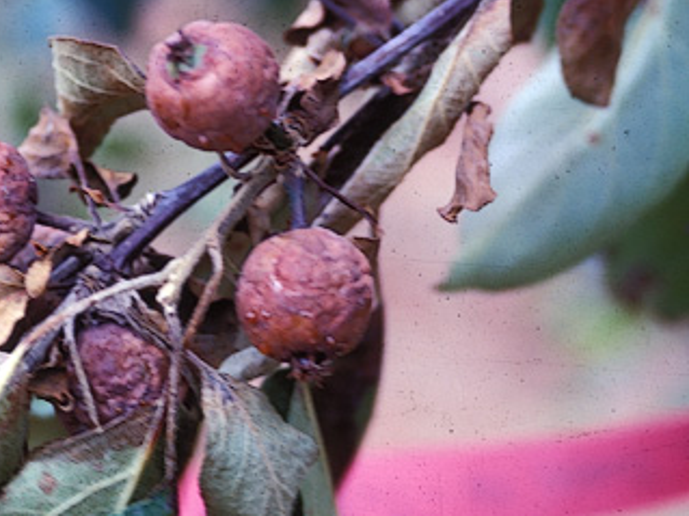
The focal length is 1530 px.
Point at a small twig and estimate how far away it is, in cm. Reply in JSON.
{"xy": [217, 247], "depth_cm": 27.1}
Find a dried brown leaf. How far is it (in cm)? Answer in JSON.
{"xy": [428, 111], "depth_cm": 29.3}
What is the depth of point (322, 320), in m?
0.256
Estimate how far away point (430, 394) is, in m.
0.327
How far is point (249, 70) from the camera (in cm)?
25.3
